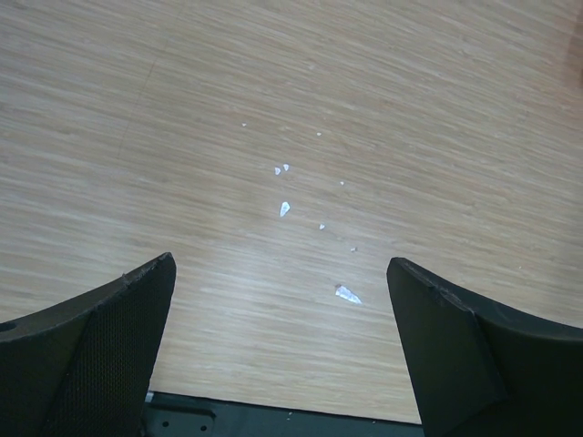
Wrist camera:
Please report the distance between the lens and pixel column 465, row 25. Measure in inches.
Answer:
16.4 inches or so.
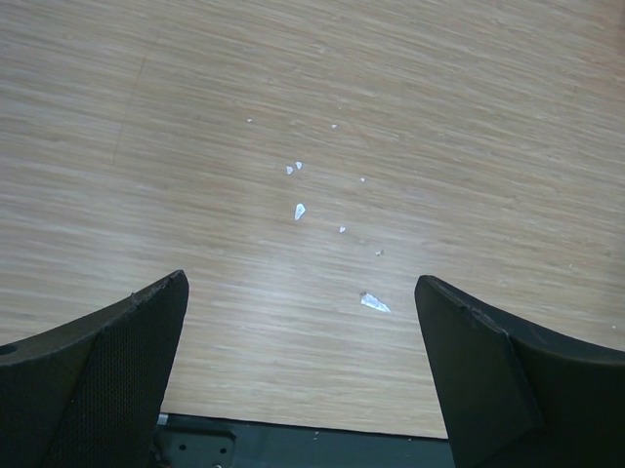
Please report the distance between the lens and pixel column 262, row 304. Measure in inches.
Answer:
15.0 inches or so.
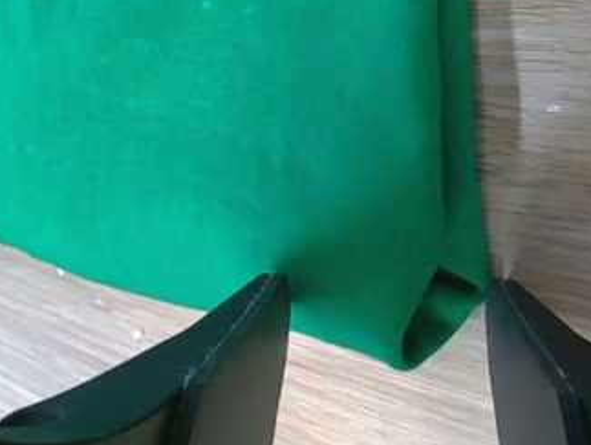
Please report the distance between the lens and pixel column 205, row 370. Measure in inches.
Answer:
3.8 inches or so.
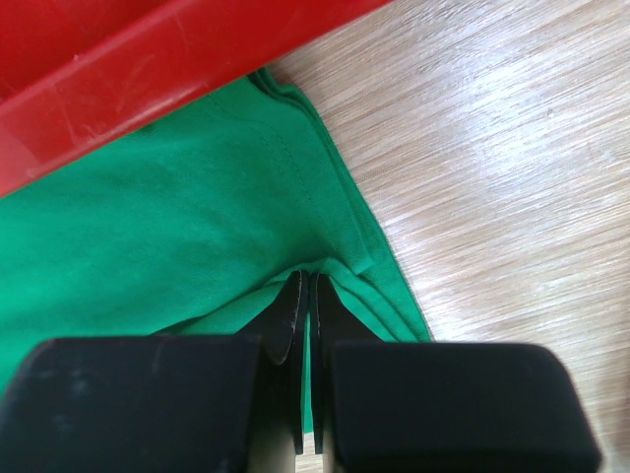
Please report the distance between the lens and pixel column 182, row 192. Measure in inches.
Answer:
6.2 inches or so.
